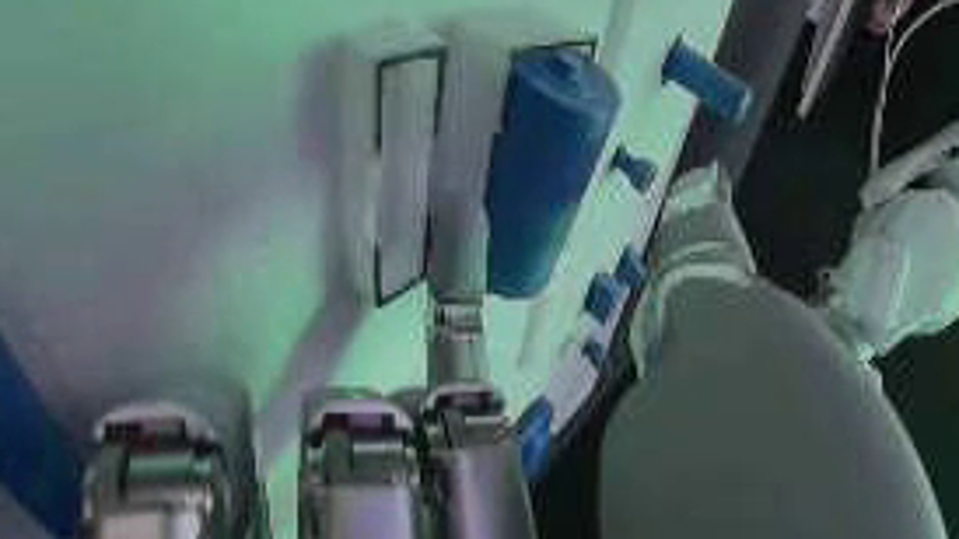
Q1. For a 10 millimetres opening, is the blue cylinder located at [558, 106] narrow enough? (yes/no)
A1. No.

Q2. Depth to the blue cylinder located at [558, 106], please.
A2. Roughly 10.9 centimetres from the viewpoint.

